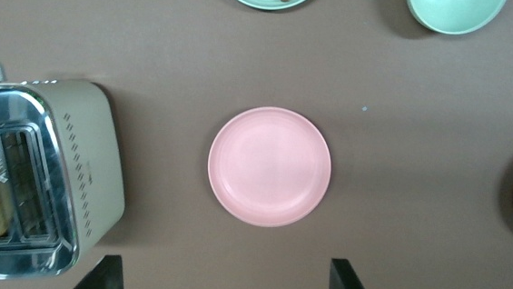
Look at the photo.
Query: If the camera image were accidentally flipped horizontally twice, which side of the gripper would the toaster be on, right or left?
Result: left
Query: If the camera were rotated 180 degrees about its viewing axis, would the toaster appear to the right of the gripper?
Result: yes
